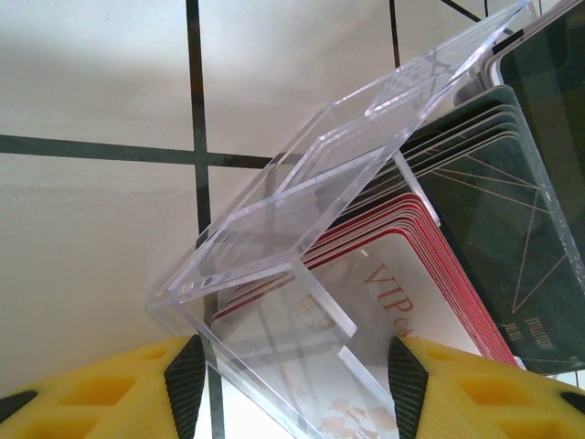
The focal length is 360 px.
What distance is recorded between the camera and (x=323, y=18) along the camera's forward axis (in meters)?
0.140

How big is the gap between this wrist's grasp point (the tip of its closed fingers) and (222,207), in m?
0.047

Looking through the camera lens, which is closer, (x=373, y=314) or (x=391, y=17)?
(x=373, y=314)

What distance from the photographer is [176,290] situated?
0.096 metres

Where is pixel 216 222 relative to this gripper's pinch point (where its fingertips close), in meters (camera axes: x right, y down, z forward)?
(-0.024, -0.034, 0.014)

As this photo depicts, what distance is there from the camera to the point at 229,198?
0.110 metres

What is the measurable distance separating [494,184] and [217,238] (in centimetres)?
7.4

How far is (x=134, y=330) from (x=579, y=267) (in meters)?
0.114

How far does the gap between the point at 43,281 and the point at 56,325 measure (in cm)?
1.0

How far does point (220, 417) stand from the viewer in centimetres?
10.4

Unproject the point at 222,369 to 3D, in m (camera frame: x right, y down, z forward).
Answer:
(-0.020, 0.043, 0.104)

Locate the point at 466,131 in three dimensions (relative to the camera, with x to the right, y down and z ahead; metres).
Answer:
(0.040, -0.020, 0.081)

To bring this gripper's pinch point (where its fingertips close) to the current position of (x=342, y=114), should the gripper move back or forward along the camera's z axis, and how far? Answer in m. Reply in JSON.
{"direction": "forward", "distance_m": 0.048}

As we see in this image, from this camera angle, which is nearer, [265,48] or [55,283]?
[55,283]

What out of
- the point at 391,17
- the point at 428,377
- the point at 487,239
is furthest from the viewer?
the point at 391,17

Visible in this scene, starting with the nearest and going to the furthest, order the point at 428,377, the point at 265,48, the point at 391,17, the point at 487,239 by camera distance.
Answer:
1. the point at 428,377
2. the point at 487,239
3. the point at 265,48
4. the point at 391,17

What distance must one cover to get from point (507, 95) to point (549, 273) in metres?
0.047

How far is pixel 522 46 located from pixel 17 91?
116 mm

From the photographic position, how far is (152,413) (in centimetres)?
6.4

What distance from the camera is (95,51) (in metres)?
0.090

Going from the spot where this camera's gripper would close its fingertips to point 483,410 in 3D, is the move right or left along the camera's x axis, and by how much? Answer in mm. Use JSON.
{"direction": "right", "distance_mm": 30}

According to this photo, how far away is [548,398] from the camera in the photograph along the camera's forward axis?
0.201ft

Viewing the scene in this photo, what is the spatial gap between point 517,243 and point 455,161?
0.028 meters

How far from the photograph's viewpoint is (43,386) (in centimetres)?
6.6

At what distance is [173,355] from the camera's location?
79 mm

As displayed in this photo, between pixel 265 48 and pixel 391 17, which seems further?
pixel 391 17

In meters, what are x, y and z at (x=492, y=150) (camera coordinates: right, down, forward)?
(0.045, -0.016, 0.081)
